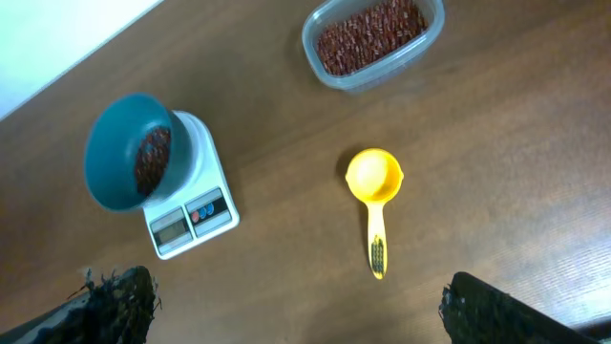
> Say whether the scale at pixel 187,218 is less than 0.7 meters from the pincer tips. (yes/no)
Yes
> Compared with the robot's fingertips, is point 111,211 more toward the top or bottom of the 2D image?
Top
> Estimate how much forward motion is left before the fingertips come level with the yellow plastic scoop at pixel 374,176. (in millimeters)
279 millimeters
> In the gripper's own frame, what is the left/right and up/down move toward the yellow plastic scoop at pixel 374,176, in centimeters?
8.8 centimeters right, then 9.5 centimeters down
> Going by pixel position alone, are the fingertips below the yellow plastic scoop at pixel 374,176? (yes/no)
Yes
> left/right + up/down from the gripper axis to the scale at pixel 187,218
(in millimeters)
179 millimeters left, then 191 millimeters down
